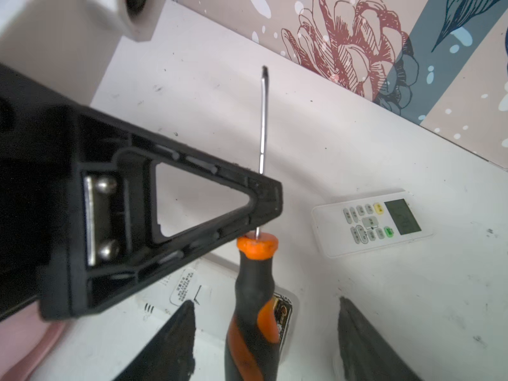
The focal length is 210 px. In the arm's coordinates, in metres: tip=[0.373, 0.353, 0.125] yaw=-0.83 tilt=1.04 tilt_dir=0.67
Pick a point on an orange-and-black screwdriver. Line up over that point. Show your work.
Orange-and-black screwdriver: at (255, 297)
Going straight down, the gripper lands at: (266, 309)
Offset right in the picture: about -0.005 m
Offset up in the picture: about 0.005 m
Picture right, in the arm's axes = (cos(yaw), sin(yaw)) = (cos(-0.83), sin(-0.83)) = (0.675, -0.738)
Picture up, in the arm's axes = (-sin(yaw), cos(yaw)) = (0.738, 0.675)
Move = offset right * picture right + offset up * picture up = -0.005 * (0.675, -0.738) + 0.005 * (0.738, 0.675) = (0.000, 0.007) m
New position = tip + move = (0.373, 0.353) + (0.000, 0.007) = (0.373, 0.360) m
Length of the move = sqrt(0.000^2 + 0.007^2) = 0.007 m
Lined up before the move (within 0.02 m)? 0.007 < 0.02, so yes
